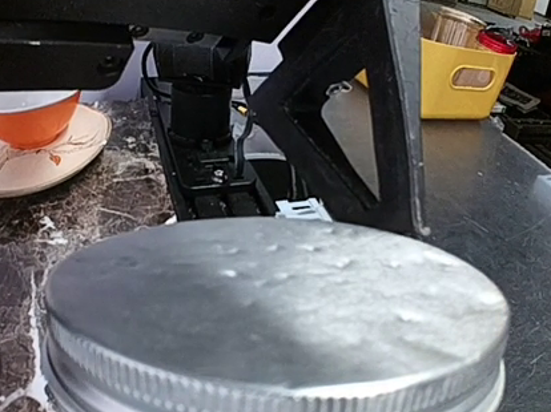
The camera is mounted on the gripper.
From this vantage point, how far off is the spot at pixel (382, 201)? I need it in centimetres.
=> 11.5 cm
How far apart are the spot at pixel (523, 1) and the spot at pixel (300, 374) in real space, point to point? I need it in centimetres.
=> 563.7 cm
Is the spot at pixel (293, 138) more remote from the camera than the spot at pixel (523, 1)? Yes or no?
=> No
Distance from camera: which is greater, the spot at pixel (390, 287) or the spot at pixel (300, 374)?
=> The spot at pixel (390, 287)
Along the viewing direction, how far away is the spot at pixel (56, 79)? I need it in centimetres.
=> 10.9 cm
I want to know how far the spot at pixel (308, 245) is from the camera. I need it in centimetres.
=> 8.9 cm
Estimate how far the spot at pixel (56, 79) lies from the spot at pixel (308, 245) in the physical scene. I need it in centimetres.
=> 8.0 cm
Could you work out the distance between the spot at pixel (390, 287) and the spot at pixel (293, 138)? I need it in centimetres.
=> 7.8 cm
